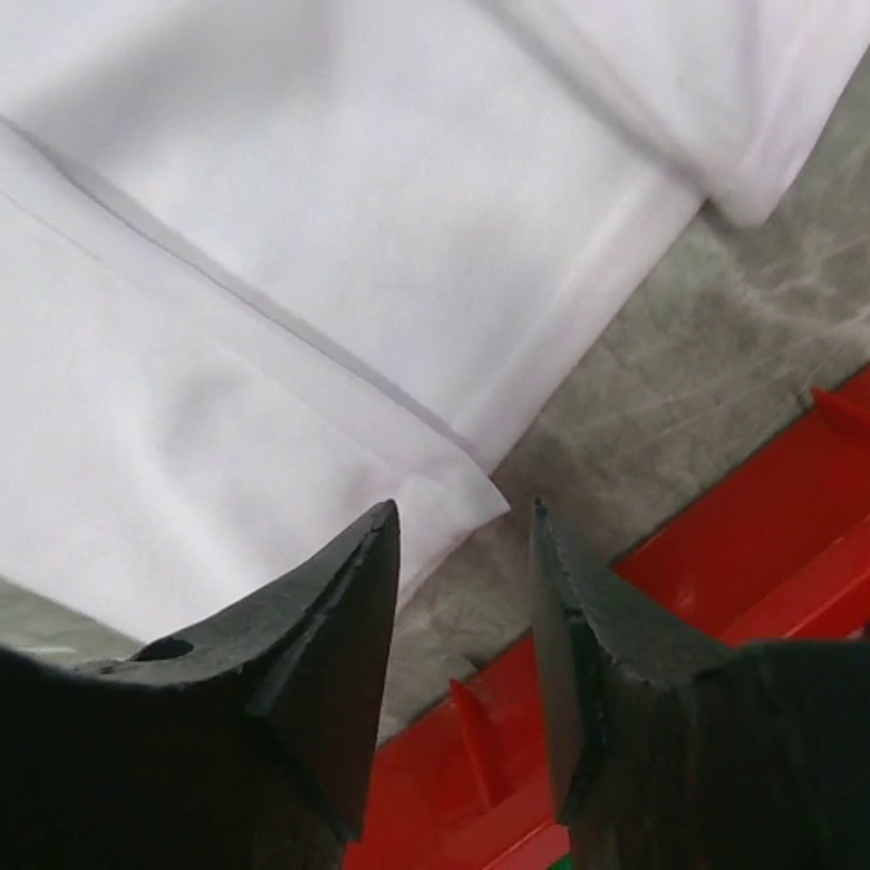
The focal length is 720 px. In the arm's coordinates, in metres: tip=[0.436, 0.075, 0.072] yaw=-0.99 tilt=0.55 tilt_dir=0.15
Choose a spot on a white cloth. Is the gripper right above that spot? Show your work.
White cloth: at (426, 191)
Going straight down, the gripper lands at: (418, 423)
Gap right in the image ≈ 0.004 m
Gap up in the image ≈ 0.062 m
Image right, in the arm's axes = (cos(yaw), sin(yaw)) = (cos(-0.99), sin(-0.99)) = (0.549, -0.836)
Image up, in the arm's axes = (-sin(yaw), cos(yaw)) = (0.836, 0.549)
Move = gap right × image right + gap up × image up = 0.004 × (0.549, -0.836) + 0.062 × (0.836, 0.549) = (0.054, 0.031) m
Target = tip + move = (0.436, 0.075) + (0.054, 0.031) = (0.490, 0.106) m
Length of the move = √(0.054² + 0.031²) = 0.062 m
Lined up (within 0.02 m)? 0.062 ≥ 0.02, so no
